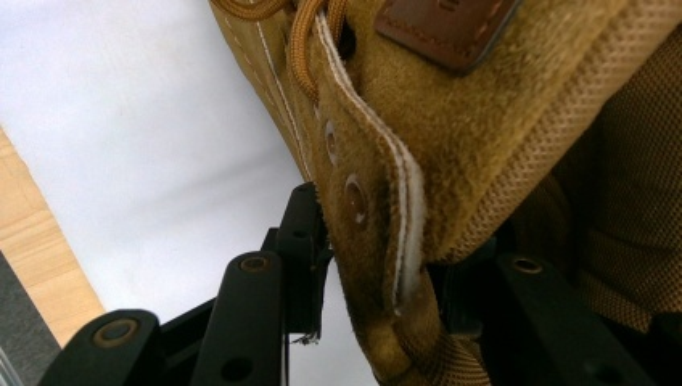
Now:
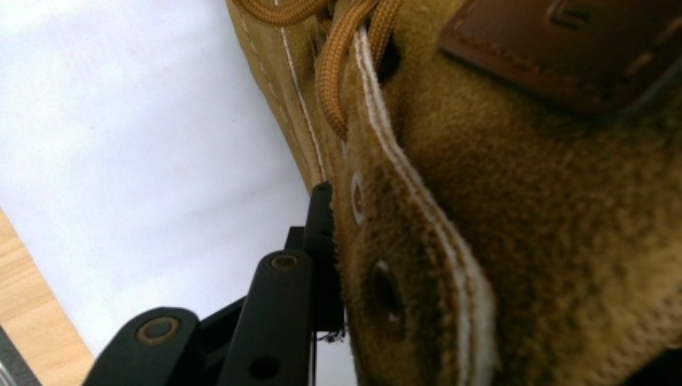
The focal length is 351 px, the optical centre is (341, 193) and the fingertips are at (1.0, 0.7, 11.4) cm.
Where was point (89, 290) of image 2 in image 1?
[110, 260]
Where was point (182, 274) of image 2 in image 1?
[195, 251]
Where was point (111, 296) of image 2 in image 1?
[131, 267]
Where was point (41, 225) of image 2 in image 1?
[69, 200]
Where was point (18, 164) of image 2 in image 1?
[51, 143]
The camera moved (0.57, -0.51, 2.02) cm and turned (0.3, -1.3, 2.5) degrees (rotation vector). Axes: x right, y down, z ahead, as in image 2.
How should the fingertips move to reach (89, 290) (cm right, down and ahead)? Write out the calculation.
In image 1: (110, 260)
Lens distortion: small
Without the rotation = (110, 260) rotated by (-0.3, 1.3, -2.5) degrees = (124, 271)
Shift in x = 124 - 89 = 35 px
Pixels from centre = 124 - 341 = -217 px
Depth = (focal length × move right - pixels from centre × move ahead) / shift = (351 × 0.57 - (-217) × 2.02) / 35 = (200.07 - (-438.34)) / 35 = 638.41 / 35 = 18.2 cm
Right of the camera ≈ -13.2 cm
Down from the camera ≈ 5.1 cm
From the fingertips = (right, down, depth) - fingertips = (-13.2, 5.1, 18.2) - (1.0, 0.7, 11.4) = (-14.2, 4.4, 6.8) cm
If I closed now, would that point be between the fingertips? no
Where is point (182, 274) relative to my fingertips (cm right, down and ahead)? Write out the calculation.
In image 1: (195, 251)
Lens distortion: small
Without the rotation = (195, 251) rotated by (-0.3, 1.3, -2.5) degrees = (207, 258)
Shift in x = 207 - 182 = 25 px
Pixels from centre = 207 - 341 = -134 px
Depth = (focal length × move right - pixels from centre × move ahead) / shift = (351 × 0.57 - (-134) × 2.02) / 25 = (200.07 - (-270.68)) / 25 = 470.75 / 25 = 18.8 cm
Right of the camera = (x - centre x) × depth / focal length = (182 - 341) × 18.8 / 351 = -8.5 cm
Down from the camera = (y - centre y) × depth / focal length = (274 - 193) × 18.8 / 351 = 4.3 cm
From the fingertips = (right, down, depth) - fingertips = (-8.5, 4.3, 18.8) - (1.0, 0.7, 11.4) = (-9.5, 3.6, 7.4) cm
If I closed now, would that point be between the fingertips? no
